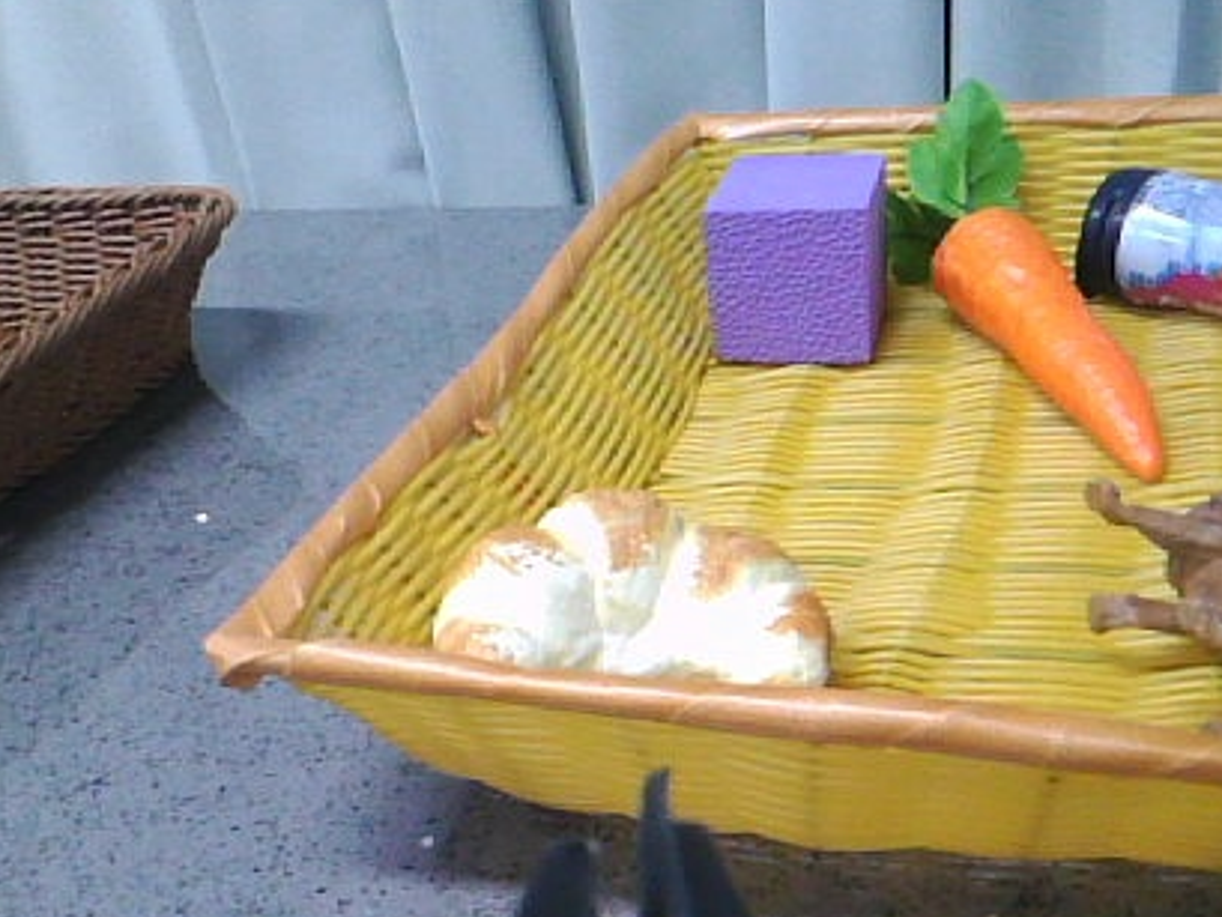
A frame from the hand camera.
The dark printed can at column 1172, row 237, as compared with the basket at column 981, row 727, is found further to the right in the image.
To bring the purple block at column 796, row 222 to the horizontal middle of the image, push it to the left.
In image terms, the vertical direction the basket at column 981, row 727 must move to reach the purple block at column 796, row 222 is up.
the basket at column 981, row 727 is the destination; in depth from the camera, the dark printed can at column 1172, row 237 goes closer
